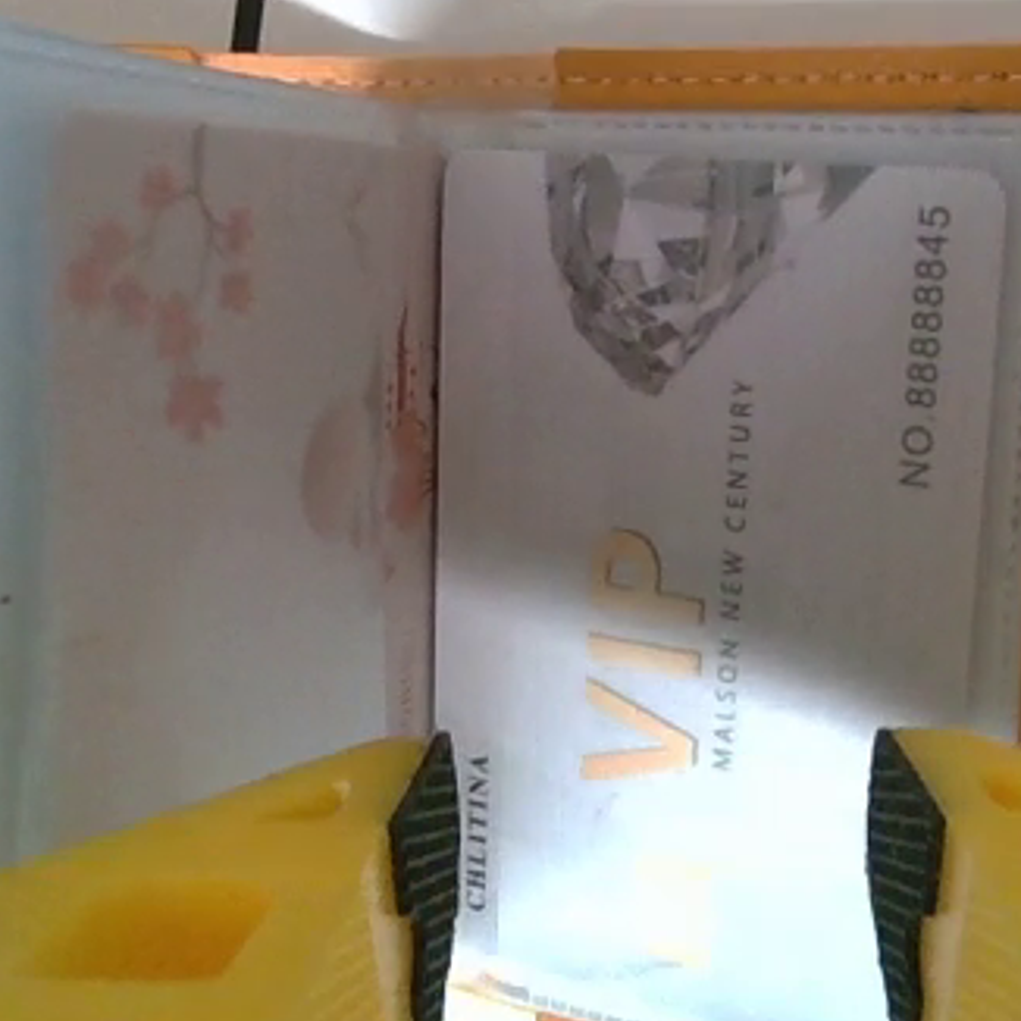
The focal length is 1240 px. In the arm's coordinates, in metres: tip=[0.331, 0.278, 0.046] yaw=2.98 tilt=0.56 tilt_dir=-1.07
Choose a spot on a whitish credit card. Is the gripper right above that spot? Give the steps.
Whitish credit card: pixel (715, 518)
Spot straight below the gripper: (764, 691)
Offset right in the picture ≈ -0.004 m
Offset up in the picture ≈ 0.017 m
Picture right, in the arm's axes = (cos(yaw), sin(yaw)) = (cos(2.98), sin(2.98)) = (-0.987, 0.161)
Picture up, in the arm's axes = (-sin(yaw), cos(yaw)) = (-0.161, -0.987)
Move = offset right × picture right + offset up × picture up = -0.004 × (-0.987, 0.161) + 0.017 × (-0.161, -0.987) = (0.001, -0.017) m
New position = tip + move = (0.331, 0.278) + (0.001, -0.017) = (0.332, 0.261) m
Distance to move = √(0.001² + (-0.017)²) = 0.017 m
Lined up (within 0.02 m)? 0.017 < 0.02, so yes
